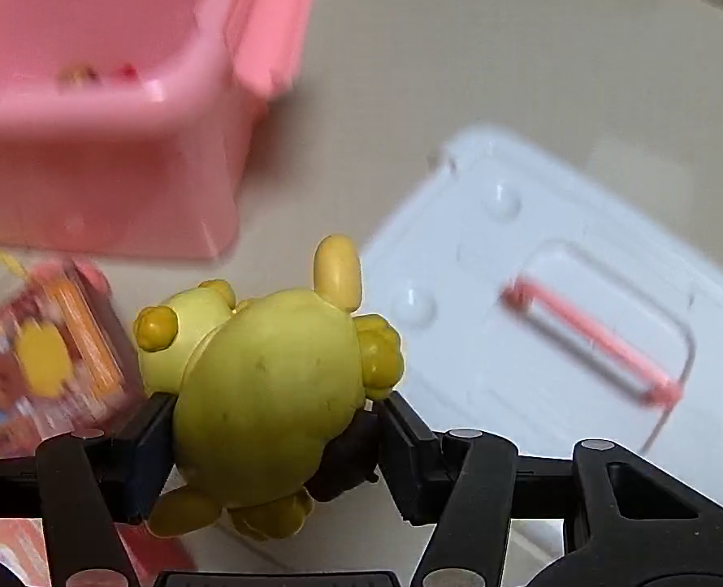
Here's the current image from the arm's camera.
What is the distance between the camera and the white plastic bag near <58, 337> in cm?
I can't tell, because I don't see any white plastic bag.
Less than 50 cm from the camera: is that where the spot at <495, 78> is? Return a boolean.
True
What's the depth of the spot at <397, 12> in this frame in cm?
44.8 cm.
